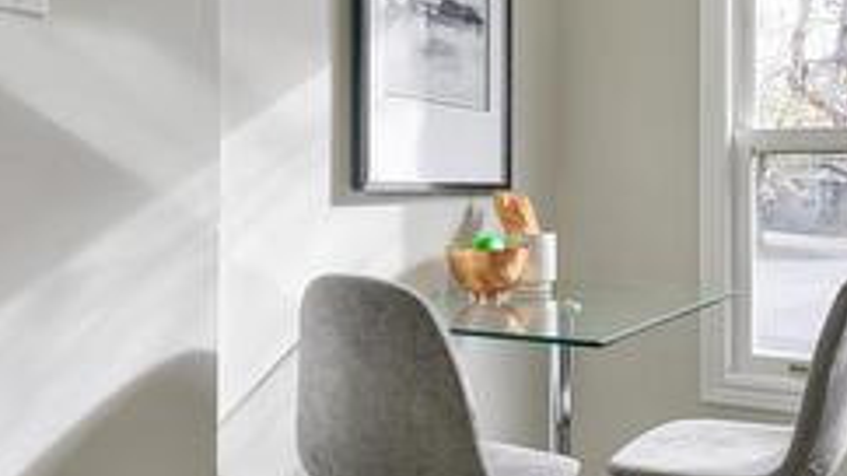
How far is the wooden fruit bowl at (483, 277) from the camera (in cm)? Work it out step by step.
Edge pixels: (448, 262), (528, 262)
Physical size ≈ 18.7 cm
Apparent size = 528 - 448 = 80 px
Focal length ≈ 870 px
Depth = focal length × physical size / apparent size = 870 × 18.7 / 80 = 203.4 cm
